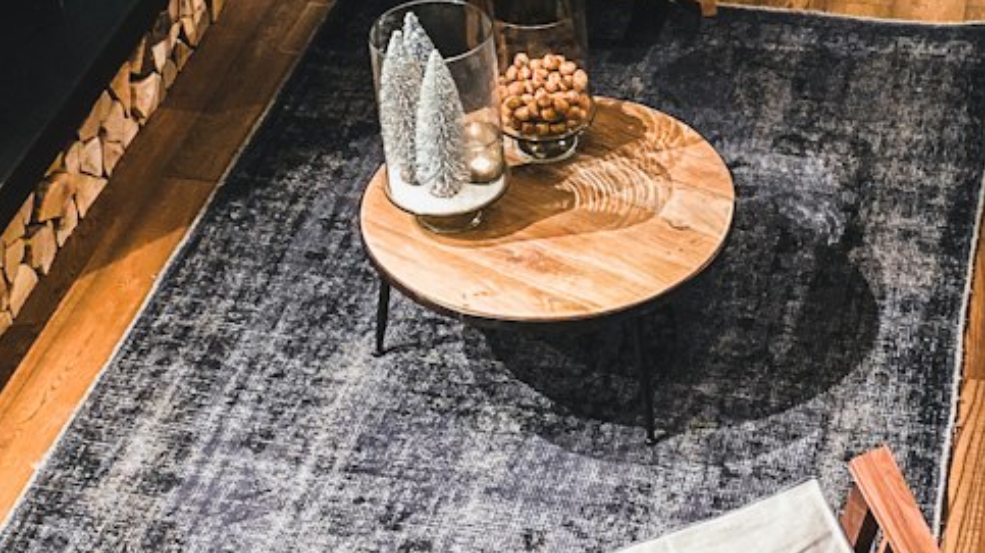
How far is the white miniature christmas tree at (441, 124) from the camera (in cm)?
342.4
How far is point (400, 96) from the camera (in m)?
3.40
